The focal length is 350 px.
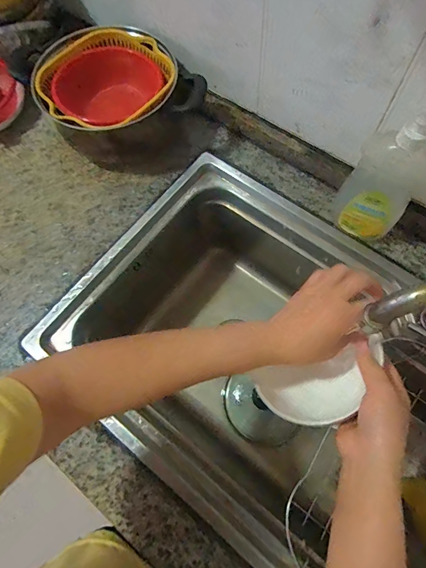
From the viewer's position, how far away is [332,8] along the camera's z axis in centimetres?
37.3

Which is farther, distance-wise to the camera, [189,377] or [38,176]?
[38,176]

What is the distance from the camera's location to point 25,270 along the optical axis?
1.965 ft

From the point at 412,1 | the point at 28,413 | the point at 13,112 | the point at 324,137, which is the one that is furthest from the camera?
the point at 13,112

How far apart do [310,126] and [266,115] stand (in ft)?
0.282

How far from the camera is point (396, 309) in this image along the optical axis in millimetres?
250

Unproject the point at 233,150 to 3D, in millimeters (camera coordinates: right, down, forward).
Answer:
(40, -255, 642)

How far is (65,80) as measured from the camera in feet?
1.971

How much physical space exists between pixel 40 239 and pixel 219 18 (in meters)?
0.464

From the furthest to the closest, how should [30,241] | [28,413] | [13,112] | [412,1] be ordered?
[13,112], [30,241], [412,1], [28,413]

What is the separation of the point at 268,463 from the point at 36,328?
0.484m

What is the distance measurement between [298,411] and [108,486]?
0.275 m

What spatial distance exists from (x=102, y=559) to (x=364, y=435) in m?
0.336

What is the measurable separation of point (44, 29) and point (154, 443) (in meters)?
0.788

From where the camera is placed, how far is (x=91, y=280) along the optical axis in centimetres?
57.2

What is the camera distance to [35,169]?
670mm

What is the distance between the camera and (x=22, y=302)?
0.578 m

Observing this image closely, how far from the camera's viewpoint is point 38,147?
27.33 inches

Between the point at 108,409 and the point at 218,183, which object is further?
the point at 218,183

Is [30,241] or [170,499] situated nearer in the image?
[170,499]

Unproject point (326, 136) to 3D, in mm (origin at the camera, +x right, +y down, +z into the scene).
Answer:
(185, -241, 537)

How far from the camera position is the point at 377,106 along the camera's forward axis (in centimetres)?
43.5

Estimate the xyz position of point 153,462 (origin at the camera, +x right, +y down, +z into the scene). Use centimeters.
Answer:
(-7.9, 23.9, 49.3)
